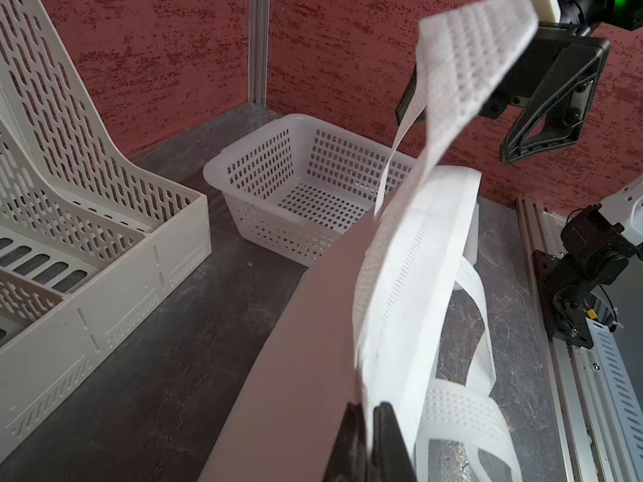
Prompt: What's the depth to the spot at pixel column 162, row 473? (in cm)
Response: Roughly 27.7cm.

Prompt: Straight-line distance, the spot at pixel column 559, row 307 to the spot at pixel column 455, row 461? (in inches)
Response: Roughly 12.0in.

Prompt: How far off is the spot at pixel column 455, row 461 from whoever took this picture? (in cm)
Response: Roughly 30.3cm.

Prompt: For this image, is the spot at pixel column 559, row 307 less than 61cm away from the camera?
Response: Yes.

